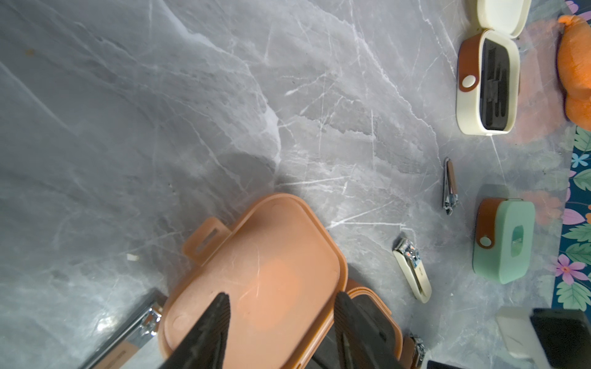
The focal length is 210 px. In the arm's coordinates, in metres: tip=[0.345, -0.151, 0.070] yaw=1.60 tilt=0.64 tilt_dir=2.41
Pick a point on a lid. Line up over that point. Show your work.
Lid: pixel (255, 274)
Going straight down, the gripper lands at: (257, 269)
Error right in the picture ≈ -0.001 m
Error up in the picture ≈ -0.003 m
Picture right, in the arm's axes = (cos(yaw), sin(yaw)) = (cos(1.60), sin(1.60)) = (-0.029, 1.000)
Picture up, in the arm's axes = (-sin(yaw), cos(yaw)) = (-1.000, -0.029)
Move = error right · picture right + error up · picture up = -0.001 · (-0.029, 1.000) + (-0.003) · (-1.000, -0.029) = (0.003, -0.001) m
New position = tip + move = (0.345, -0.151) + (0.003, -0.001) = (0.348, -0.152) m
Distance to move = √(0.003² + (-0.001)²) = 0.003 m
Lined up before the move (within 0.02 m)? 0.003 < 0.02, so yes
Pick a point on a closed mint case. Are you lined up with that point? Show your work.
Closed mint case: pixel (508, 236)
Going straight down, the gripper lands at: (257, 269)
Error right in the picture ≈ 0.347 m
Error up in the picture ≈ -0.019 m, after correcting for the viewing angle (in raw pixels, the point is above the landing spot)
Picture right, in the arm's axes = (cos(yaw), sin(yaw)) = (cos(1.60), sin(1.60)) = (-0.029, 1.000)
Picture up, in the arm's axes = (-sin(yaw), cos(yaw)) = (-1.000, -0.029)
Move = error right · picture right + error up · picture up = 0.347 · (-0.029, 1.000) + (-0.019) · (-1.000, -0.029) = (0.009, 0.348) m
New position = tip + move = (0.345, -0.151) + (0.009, 0.348) = (0.354, 0.197) m
Distance to move = √(0.009² + 0.348²) = 0.348 m
Lined up (within 0.02 m)? 0.348 ≥ 0.02, so no
